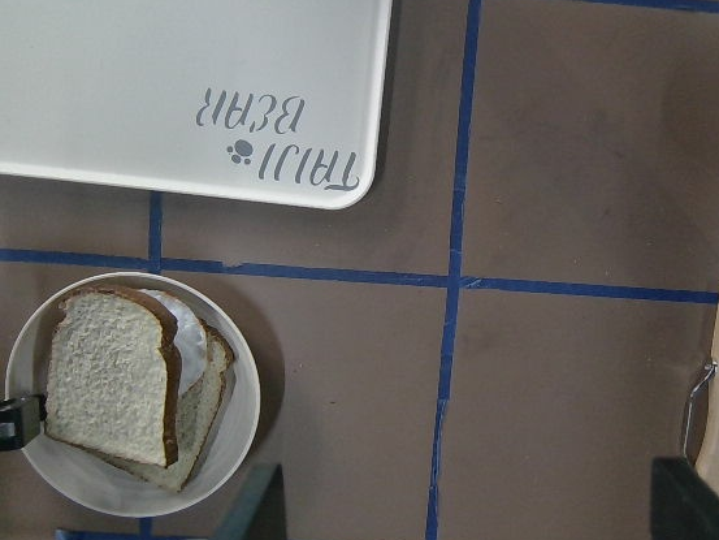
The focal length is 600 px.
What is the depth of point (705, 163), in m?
0.498
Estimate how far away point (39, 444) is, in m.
0.482
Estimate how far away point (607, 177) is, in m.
0.496
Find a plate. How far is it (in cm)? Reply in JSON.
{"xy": [76, 474], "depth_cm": 49.1}
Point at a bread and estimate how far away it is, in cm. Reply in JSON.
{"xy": [113, 354], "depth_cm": 46.1}
